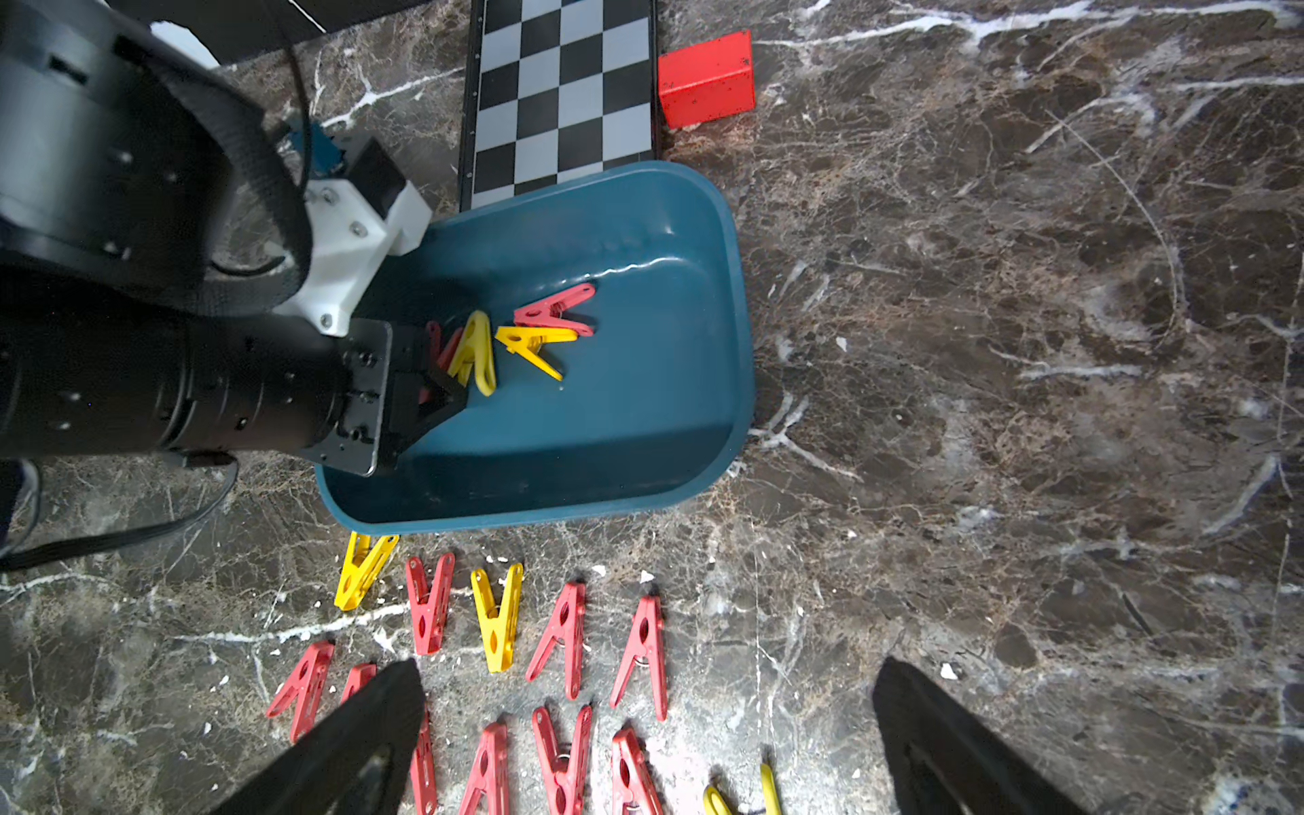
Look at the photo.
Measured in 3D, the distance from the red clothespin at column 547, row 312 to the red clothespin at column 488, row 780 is 25.3 cm.
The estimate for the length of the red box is 5.8 cm.
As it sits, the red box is 2.9 cm tall.
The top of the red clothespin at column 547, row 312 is 1.5 cm above the table.
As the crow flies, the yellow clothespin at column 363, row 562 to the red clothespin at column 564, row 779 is 17.9 cm.
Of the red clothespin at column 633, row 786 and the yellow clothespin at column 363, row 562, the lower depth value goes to the red clothespin.
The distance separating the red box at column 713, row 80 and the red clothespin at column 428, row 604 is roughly 34.7 cm.
